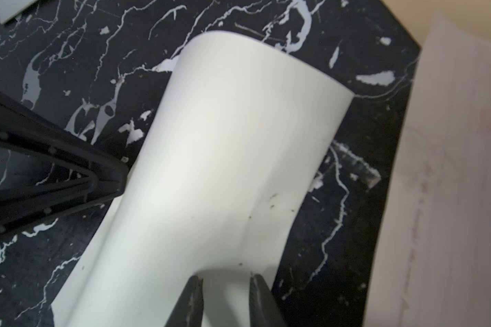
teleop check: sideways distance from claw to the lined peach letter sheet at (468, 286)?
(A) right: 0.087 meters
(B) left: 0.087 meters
A
